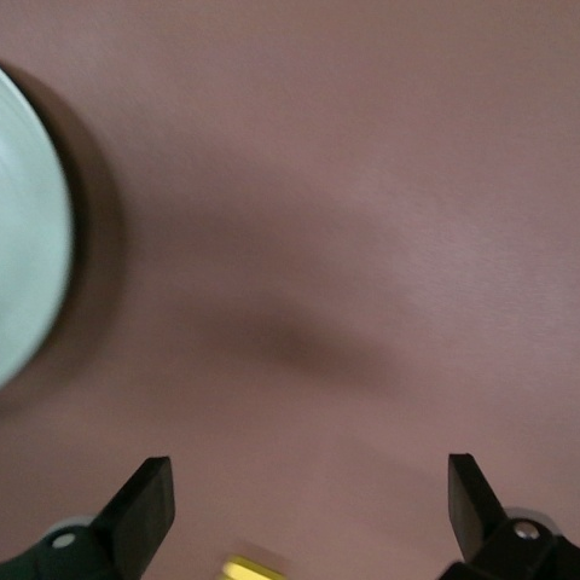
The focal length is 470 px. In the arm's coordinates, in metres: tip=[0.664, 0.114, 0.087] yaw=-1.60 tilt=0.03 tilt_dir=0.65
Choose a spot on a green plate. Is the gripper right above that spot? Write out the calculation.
Green plate: at (13, 236)
Where the gripper would land: (323, 385)
Error right in the image ≈ -0.157 m
Error up in the image ≈ 0.082 m
Image right, in the arm's axes = (cos(yaw), sin(yaw)) = (cos(-1.60), sin(-1.60)) = (-0.029, -1.000)
Image up, in the arm's axes = (-sin(yaw), cos(yaw)) = (1.000, -0.029)
Move = error right * image right + error up * image up = -0.157 * (-0.029, -1.000) + 0.082 * (1.000, -0.029) = (0.087, 0.155) m
Target = tip + move = (0.664, 0.114) + (0.087, 0.155) = (0.751, 0.269) m
Length of the move = sqrt(0.087^2 + 0.155^2) = 0.178 m
Lined up (within 0.02 m)? 0.178 >= 0.02, so no
